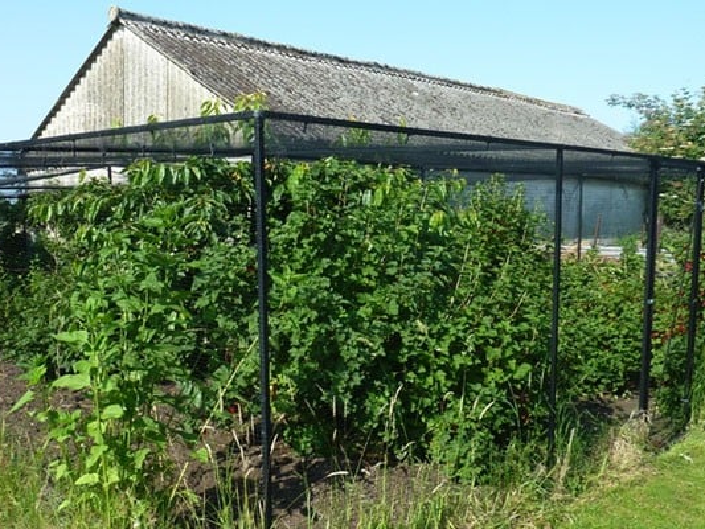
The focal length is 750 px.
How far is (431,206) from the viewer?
4.52 meters

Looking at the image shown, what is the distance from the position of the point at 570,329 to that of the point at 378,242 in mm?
1765

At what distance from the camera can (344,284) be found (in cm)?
417

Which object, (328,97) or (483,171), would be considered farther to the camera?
(328,97)

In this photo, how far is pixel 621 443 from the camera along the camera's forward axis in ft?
16.0

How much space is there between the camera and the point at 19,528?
138 inches

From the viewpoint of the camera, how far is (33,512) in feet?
11.6

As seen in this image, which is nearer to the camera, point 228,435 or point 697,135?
point 228,435

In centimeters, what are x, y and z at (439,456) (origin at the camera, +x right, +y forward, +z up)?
(45, 391, -100)

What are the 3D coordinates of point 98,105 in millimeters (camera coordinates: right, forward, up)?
(-5054, 14716, 3174)

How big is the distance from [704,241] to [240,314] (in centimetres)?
456

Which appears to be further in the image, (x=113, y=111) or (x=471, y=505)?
(x=113, y=111)

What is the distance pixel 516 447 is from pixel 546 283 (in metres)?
1.74

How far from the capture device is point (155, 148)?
4.53 metres

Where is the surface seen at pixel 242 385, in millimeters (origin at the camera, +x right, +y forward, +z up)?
(-547, 3715, -603)

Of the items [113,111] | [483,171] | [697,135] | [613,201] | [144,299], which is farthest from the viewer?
[697,135]

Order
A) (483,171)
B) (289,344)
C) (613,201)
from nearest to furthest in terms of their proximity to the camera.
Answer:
(289,344), (483,171), (613,201)

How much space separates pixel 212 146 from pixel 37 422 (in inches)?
87.7

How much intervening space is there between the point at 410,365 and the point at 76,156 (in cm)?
348

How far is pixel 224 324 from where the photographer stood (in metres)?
3.71

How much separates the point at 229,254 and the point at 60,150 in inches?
85.5

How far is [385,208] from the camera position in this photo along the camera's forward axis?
175 inches

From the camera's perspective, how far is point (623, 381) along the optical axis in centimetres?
651
